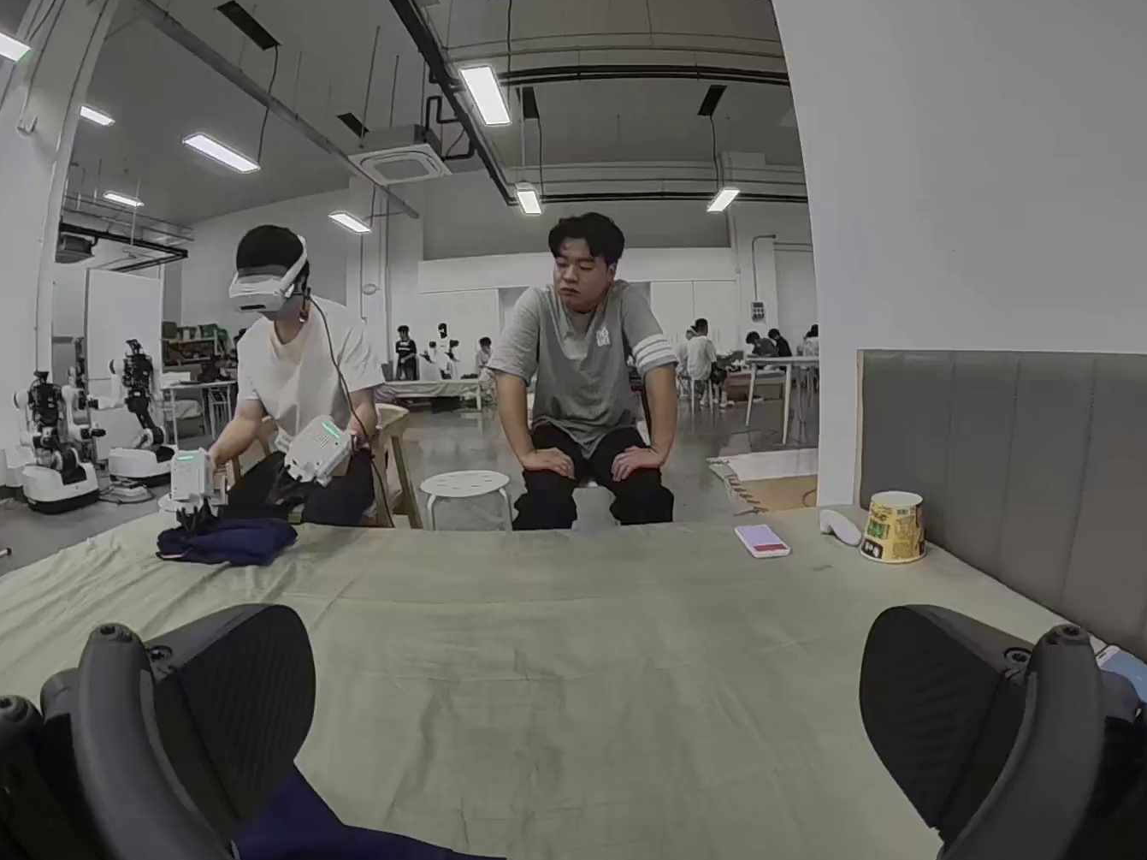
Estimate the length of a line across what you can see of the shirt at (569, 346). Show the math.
Actual size ≈ 42.5 cm
Edge pixels: (514, 308), (630, 388)
Apparent size = √((630 - 514)² + (388 - 308)²) = 141 px
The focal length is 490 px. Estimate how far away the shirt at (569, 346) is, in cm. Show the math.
Depth = focal length · actual size / apparent size = 490 · 42.5 / 141 = 147.7 cm
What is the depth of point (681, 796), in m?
0.325
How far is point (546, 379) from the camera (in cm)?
146.5
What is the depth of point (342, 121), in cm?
655.1
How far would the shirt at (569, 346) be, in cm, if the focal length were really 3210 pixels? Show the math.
Depth = focal length · actual size / apparent size = 3210 · 42.5 / 141 = 967.6 cm
